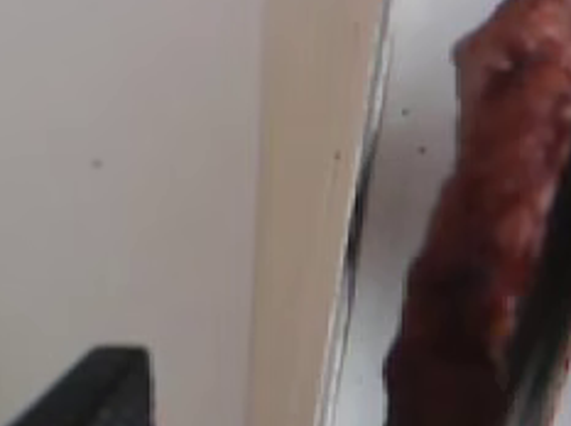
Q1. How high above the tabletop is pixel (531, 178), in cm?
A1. ~8.8 centimeters

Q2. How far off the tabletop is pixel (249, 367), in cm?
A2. ~0.0 centimeters

